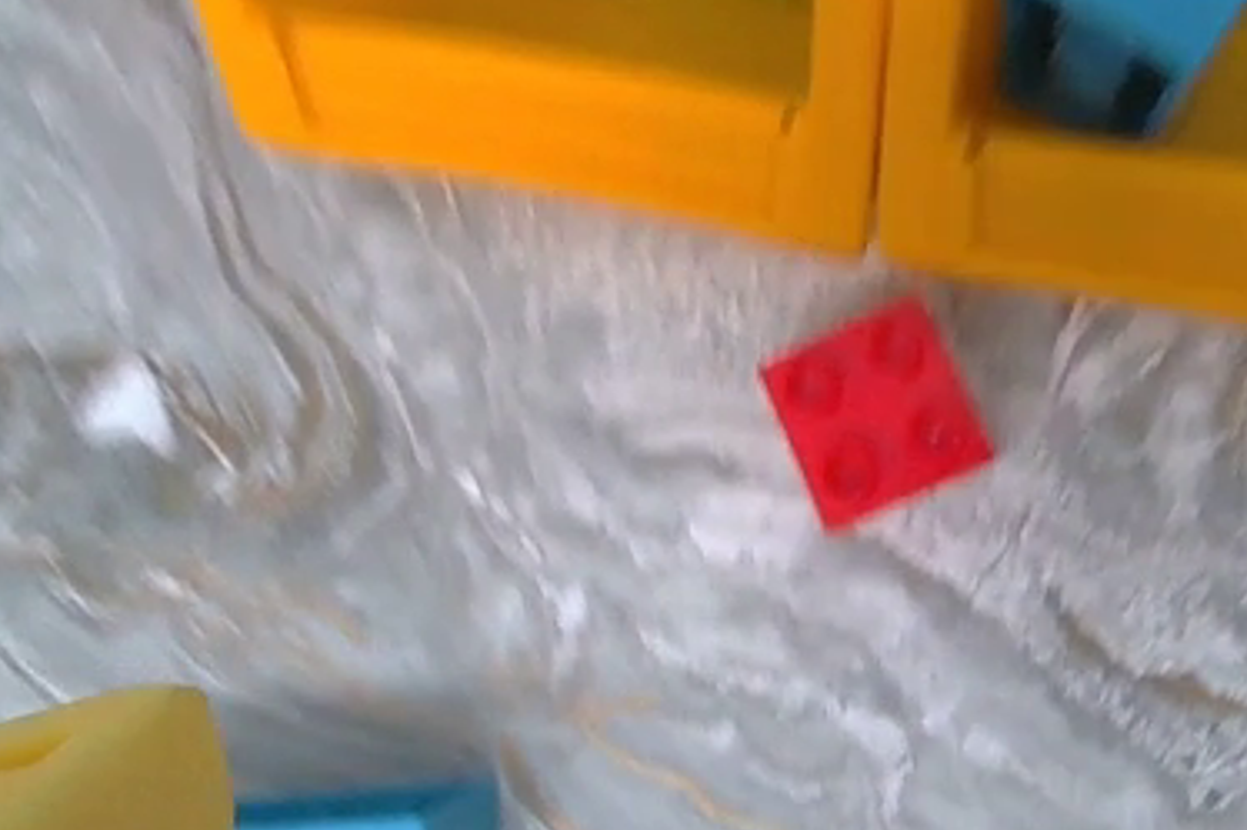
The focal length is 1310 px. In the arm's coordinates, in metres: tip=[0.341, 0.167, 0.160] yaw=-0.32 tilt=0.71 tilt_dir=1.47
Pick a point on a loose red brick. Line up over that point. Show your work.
Loose red brick: pixel (875, 415)
Going straight down, the gripper lands at: (930, 636)
Offset right in the picture: about -0.006 m
Offset up in the picture: about 0.037 m
Picture right, in the arm's axes = (cos(yaw), sin(yaw)) = (cos(-0.32), sin(-0.32)) = (0.949, -0.315)
Picture up, in the arm's axes = (-sin(yaw), cos(yaw)) = (0.315, 0.949)
Move = offset right * picture right + offset up * picture up = -0.006 * (0.949, -0.315) + 0.037 * (0.315, 0.949) = (0.006, 0.037) m
Goal = tip + move = (0.341, 0.167) + (0.006, 0.037) = (0.347, 0.204) m
Length of the move = sqrt(0.006^2 + 0.037^2) = 0.037 m
Lined up already (within 0.02 m)? 0.037 >= 0.02, so no
